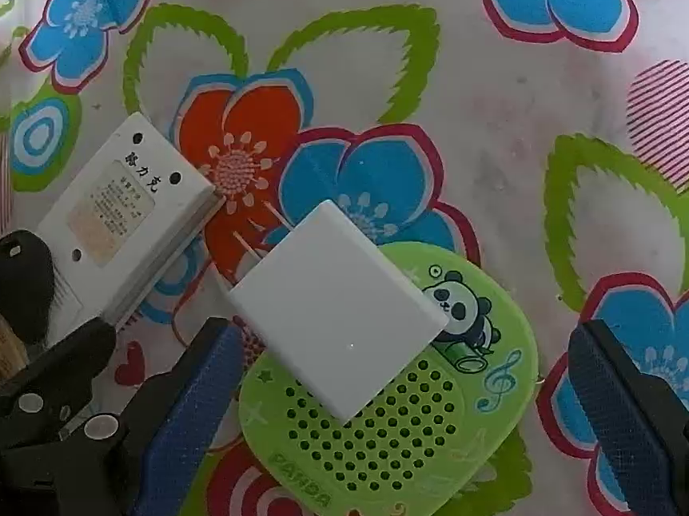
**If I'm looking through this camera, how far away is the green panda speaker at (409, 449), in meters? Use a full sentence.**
The camera is separated from the green panda speaker at (409, 449) by 0.133 meters.

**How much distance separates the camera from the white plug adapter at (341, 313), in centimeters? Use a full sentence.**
Along the camera's viewing axis, the white plug adapter at (341, 313) is 12.0 centimeters out.

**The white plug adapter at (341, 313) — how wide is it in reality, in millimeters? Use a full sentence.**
From the image, the width of the white plug adapter at (341, 313) is estimated at 45 millimeters.

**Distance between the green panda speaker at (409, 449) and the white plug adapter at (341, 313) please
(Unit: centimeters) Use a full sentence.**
The vector from the green panda speaker at (409, 449) to the white plug adapter at (341, 313) has a length of 5.0 centimeters.

